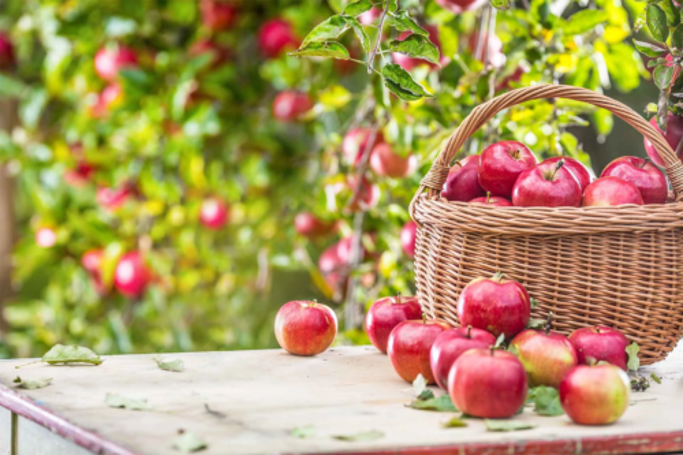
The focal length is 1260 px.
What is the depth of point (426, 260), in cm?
151.7
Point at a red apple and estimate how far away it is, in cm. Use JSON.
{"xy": [488, 383], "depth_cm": 120.5}
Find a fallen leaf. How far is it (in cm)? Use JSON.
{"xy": [126, 402], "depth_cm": 126.0}
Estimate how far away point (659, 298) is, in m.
1.429
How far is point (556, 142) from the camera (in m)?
1.816
